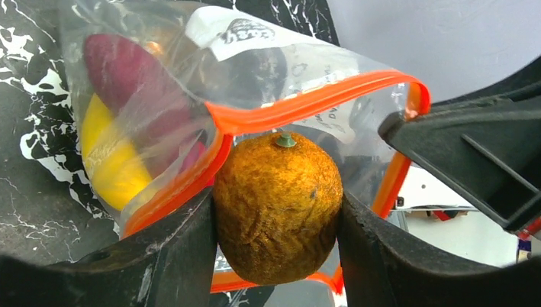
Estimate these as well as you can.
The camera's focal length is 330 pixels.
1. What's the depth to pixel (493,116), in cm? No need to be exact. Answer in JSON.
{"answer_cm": 15}
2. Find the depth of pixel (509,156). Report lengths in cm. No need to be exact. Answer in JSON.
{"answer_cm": 16}
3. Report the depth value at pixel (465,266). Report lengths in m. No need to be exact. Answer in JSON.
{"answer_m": 0.06}
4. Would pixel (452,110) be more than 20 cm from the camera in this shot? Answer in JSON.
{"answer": false}
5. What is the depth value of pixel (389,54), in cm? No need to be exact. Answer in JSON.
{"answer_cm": 64}
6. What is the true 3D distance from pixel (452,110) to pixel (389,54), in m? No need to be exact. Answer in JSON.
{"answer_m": 0.54}
